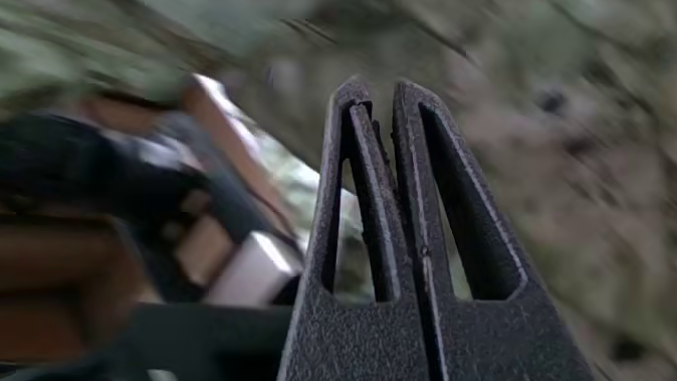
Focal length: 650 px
Query: The spot at pixel (x=641, y=279) — depth, in cm? Round it. Tell me briefly.
Result: Looks like 35 cm.
Query: Give me the depth of the spot at pixel (x=627, y=178). I need it in cm. Round it. Tell me briefly.
Result: Around 36 cm.
Query: distance camera the spot at pixel (x=669, y=7)
I need it in cm. Round it. Answer in a sentence.
Result: The spot at pixel (x=669, y=7) sits about 36 cm away.
Query: Is the spot at pixel (x=646, y=10) in excess of 60 cm from the lens? Answer yes or no.
Result: No.
Query: From where this photo was taken, how far away is the spot at pixel (x=630, y=218), in cm? Round it. Tell me briefly.
Result: Estimated at 36 cm.
Query: The spot at pixel (x=630, y=218) from the spot at pixel (x=669, y=7), distance, in cm? Round it. Answer in a sentence.
Result: I get 12 cm.
